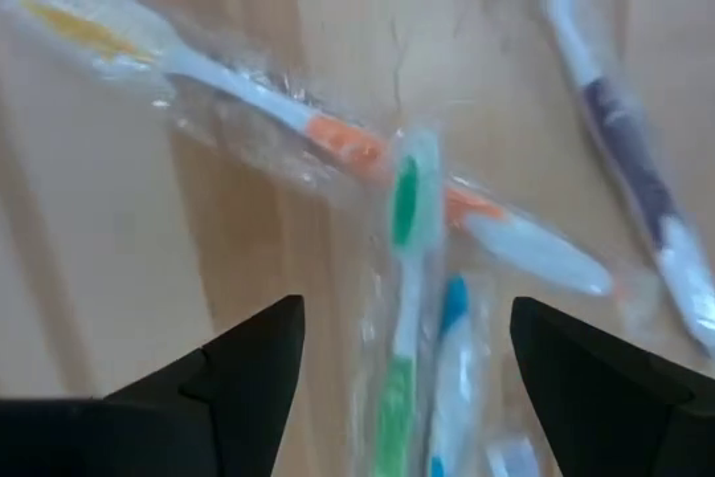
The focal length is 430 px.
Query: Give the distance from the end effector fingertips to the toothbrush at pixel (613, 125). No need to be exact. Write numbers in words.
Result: Nine centimetres.
